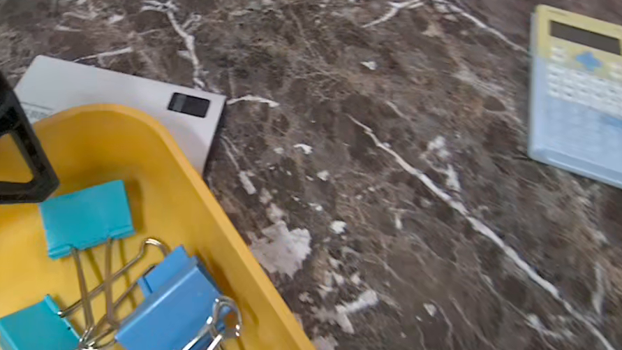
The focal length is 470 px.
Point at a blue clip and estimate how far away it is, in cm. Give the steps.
Location: (89, 218)
Opposite edges: (44, 231), (129, 207)
Size in pixels = sqrt((129 - 44)^2 + (231 - 207)^2) = 88 px
Real size: about 5.0 cm
Distance from the camera = focal length * real size / size in pixels = 470 * 5.0 / 88 = 26.7 cm
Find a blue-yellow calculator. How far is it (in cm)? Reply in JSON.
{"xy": [587, 110], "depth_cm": 36.1}
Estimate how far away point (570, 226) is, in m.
0.323
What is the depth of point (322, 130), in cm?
35.8
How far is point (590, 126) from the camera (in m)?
0.351
